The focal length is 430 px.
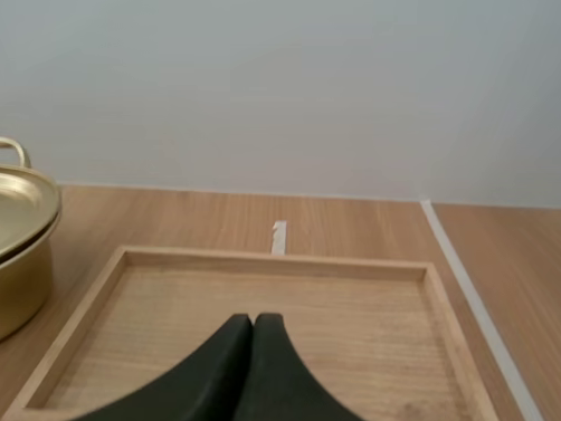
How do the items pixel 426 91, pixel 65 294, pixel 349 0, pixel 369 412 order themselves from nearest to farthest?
1. pixel 369 412
2. pixel 65 294
3. pixel 349 0
4. pixel 426 91

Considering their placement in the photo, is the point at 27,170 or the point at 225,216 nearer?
the point at 27,170

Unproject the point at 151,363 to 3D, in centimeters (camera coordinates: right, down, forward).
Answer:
(-8.1, 9.7, 27.7)

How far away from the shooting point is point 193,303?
1.071 feet

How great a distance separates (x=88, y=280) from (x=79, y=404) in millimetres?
129

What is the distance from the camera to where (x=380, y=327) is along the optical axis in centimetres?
30.8

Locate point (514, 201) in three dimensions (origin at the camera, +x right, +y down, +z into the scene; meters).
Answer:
(0.274, -0.011, 0.491)

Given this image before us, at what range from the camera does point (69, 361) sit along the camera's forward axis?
0.274 meters

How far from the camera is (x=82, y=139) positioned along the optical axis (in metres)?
0.479

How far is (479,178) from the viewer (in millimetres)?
479

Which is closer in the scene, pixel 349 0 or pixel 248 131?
pixel 349 0

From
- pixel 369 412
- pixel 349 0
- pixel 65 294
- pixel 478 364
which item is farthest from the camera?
pixel 349 0

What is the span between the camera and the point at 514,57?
1.356 ft

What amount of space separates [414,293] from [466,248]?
10.9 cm

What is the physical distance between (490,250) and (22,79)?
49.7cm

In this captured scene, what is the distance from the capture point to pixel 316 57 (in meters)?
0.423

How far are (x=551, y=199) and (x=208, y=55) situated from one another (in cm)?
41.6

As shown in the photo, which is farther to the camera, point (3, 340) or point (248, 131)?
point (248, 131)

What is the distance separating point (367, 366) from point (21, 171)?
1.008 feet

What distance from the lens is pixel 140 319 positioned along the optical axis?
31.0 centimetres

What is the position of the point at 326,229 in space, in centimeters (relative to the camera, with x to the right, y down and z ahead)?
(4.7, 1.9, 43.8)

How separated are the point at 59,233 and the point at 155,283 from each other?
0.136 m

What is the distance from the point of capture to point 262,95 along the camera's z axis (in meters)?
0.445
